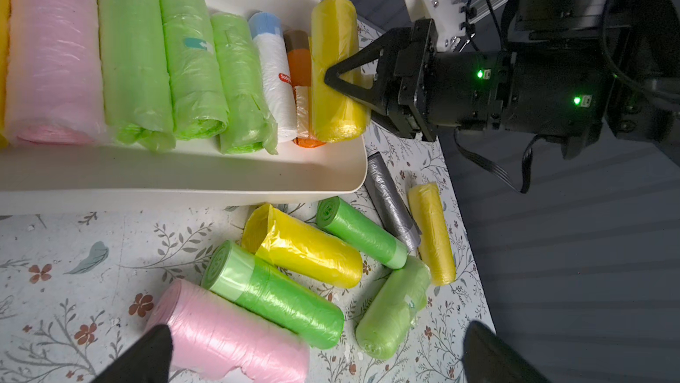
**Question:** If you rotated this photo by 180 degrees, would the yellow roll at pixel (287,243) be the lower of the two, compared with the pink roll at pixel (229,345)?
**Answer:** Yes.

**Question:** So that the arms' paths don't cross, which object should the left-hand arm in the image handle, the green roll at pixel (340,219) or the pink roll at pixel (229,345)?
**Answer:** The pink roll.

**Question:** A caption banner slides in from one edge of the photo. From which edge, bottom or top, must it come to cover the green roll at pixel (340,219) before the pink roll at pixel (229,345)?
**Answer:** Top.

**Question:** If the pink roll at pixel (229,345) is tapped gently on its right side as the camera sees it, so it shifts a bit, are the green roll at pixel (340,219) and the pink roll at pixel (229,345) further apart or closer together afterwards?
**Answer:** Further apart.

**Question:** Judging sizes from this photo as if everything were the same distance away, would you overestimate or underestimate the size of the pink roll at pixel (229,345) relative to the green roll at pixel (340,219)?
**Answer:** Overestimate.

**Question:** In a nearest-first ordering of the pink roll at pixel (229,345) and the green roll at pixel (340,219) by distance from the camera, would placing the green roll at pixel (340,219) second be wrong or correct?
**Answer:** Correct.

